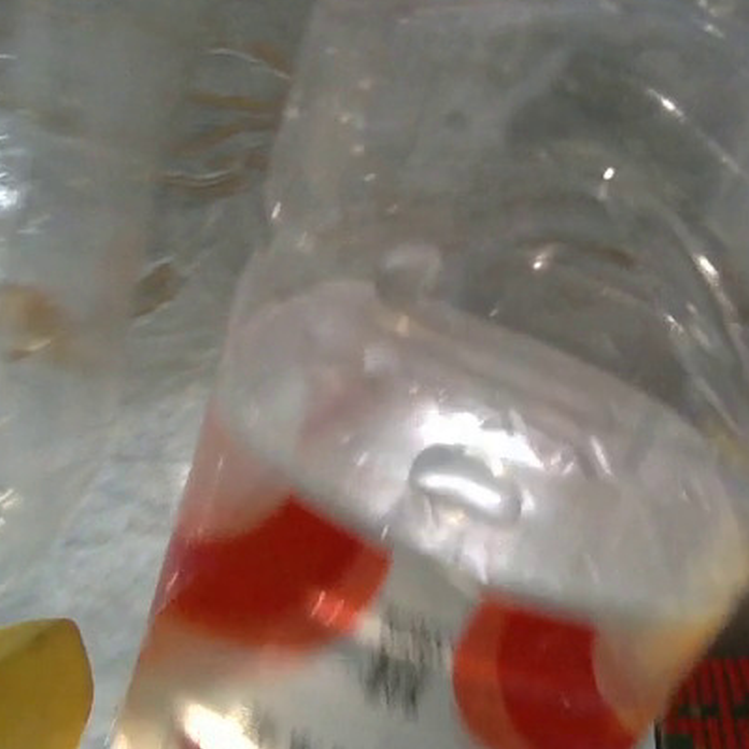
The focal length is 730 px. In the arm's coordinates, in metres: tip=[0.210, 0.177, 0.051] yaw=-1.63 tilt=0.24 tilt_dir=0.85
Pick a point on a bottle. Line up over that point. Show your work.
Bottle: pixel (611, 240)
Where the gripper would land: (488, 511)
Error right in the picture: about 0.019 m
Error up in the picture: about 0.048 m
Picture right, in the arm's axes = (cos(yaw), sin(yaw)) = (cos(-1.63), sin(-1.63)) = (-0.059, -0.998)
Picture up, in the arm's axes = (-sin(yaw), cos(yaw)) = (0.998, -0.059)
Move = error right * picture right + error up * picture up = 0.019 * (-0.059, -0.998) + 0.048 * (0.998, -0.059) = (0.047, -0.022) m
New position = tip + move = (0.210, 0.177) + (0.047, -0.022) = (0.257, 0.155) m
Length of the move = sqrt(0.047^2 + (-0.022)^2) = 0.052 m
Lined up before the move (within 0.02 m)? 0.052 >= 0.02, so no
